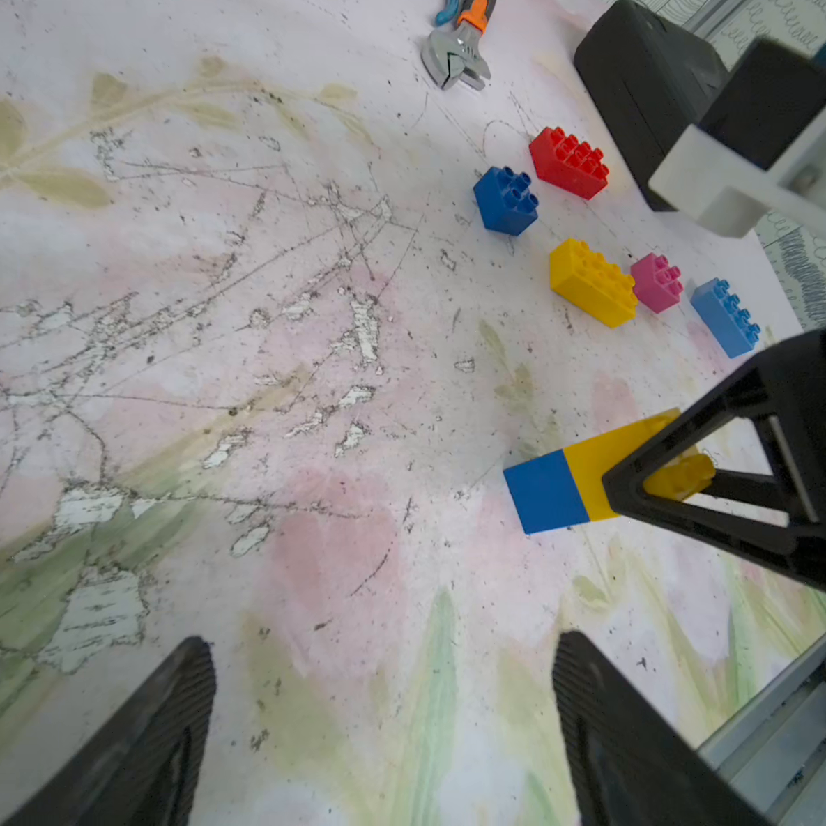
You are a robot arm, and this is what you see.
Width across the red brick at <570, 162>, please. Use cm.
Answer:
Probably around 3.9 centimetres.
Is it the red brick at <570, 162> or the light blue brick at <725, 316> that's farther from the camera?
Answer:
The more distant is the light blue brick.
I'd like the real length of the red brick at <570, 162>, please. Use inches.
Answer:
It measures roughly 2.8 inches.
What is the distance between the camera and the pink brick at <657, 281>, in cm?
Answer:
I'd estimate 37.1 centimetres.
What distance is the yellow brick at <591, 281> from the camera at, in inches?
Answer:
Roughly 12.4 inches.
